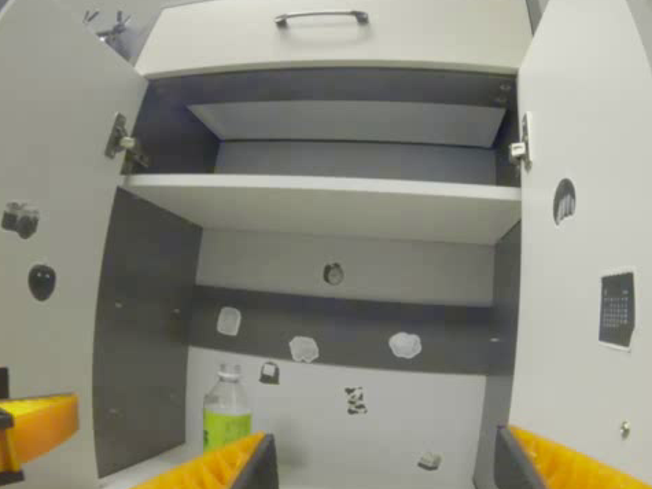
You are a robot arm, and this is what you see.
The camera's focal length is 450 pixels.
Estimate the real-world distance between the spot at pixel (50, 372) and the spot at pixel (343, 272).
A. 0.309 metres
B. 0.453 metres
B
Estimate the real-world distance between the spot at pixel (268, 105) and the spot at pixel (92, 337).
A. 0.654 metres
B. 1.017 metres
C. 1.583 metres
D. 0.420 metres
D
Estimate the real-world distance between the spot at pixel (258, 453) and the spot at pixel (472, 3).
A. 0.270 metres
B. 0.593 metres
B
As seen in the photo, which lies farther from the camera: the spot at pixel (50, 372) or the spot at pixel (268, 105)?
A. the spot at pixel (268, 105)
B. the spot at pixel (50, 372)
A
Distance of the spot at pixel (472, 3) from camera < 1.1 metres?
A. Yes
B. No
A
